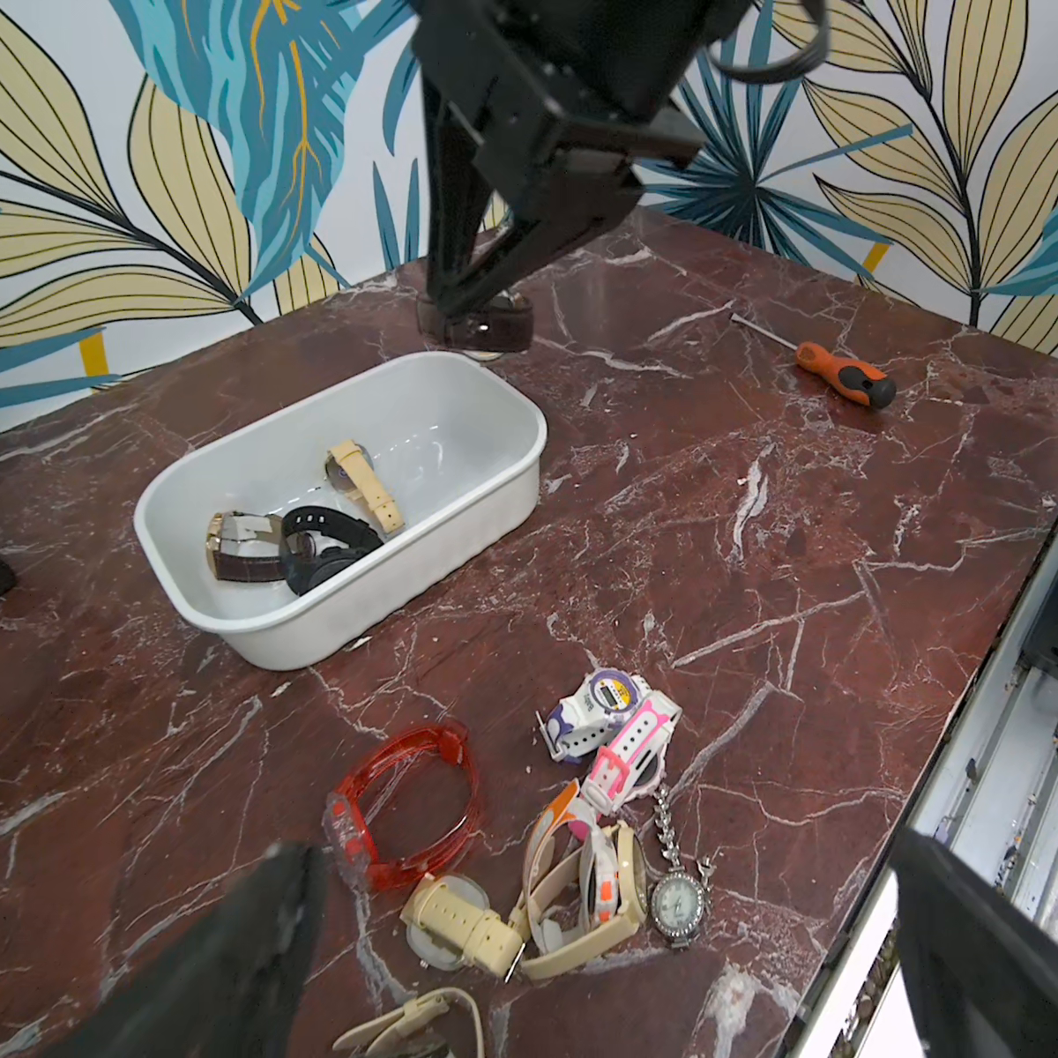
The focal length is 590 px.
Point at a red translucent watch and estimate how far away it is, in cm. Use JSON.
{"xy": [439, 740], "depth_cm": 32.7}
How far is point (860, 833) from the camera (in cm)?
30.5
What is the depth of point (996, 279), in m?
0.635
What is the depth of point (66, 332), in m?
0.543
